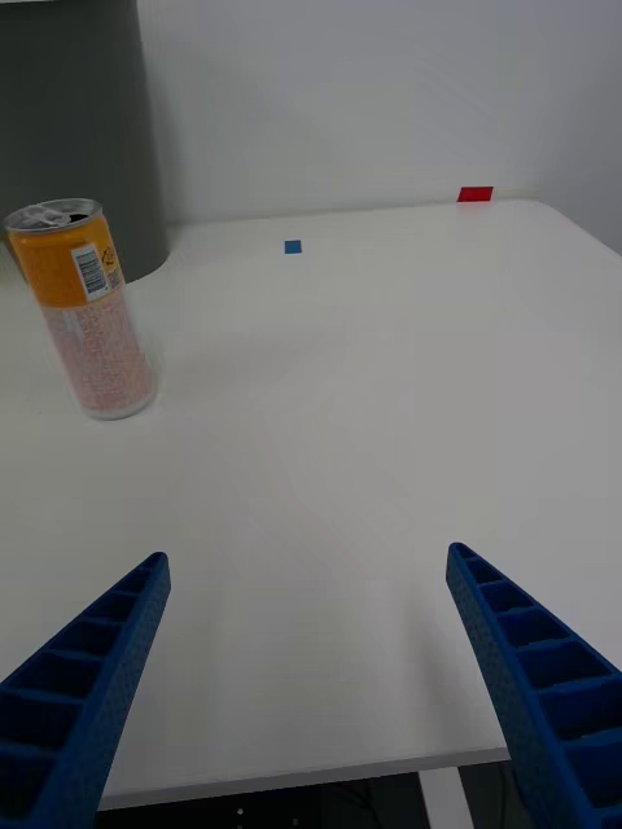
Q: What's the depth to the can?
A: 10.9 inches.
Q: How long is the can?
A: 5.5 inches.
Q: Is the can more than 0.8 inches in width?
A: Yes.
